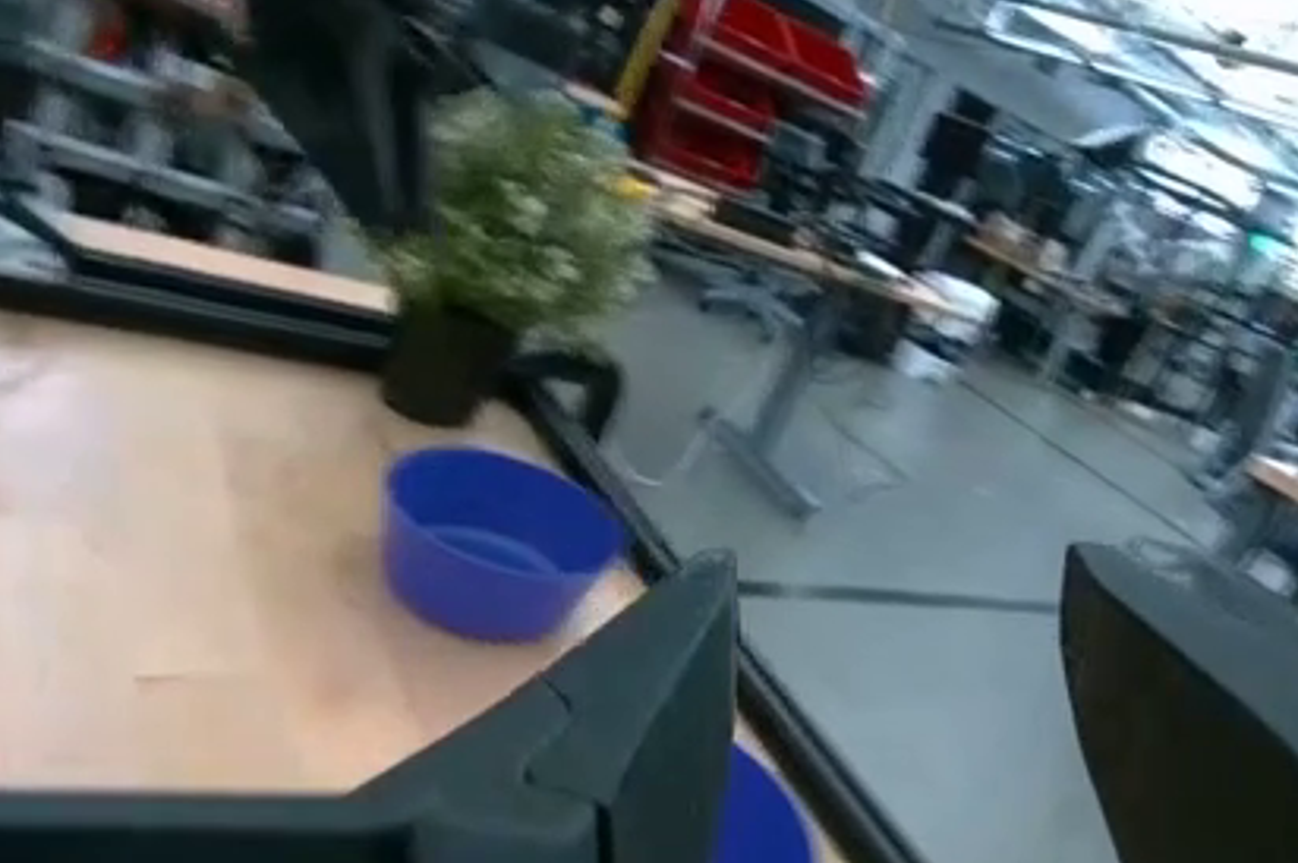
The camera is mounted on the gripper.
Width of the blue bowl at (530, 527) please. Give it in cm. Round it. Digits only.
10
Let me check the distance from the blue bowl at (530, 527) to the potted green plant at (518, 266). Give it in cm. Round it. Digits only.
15
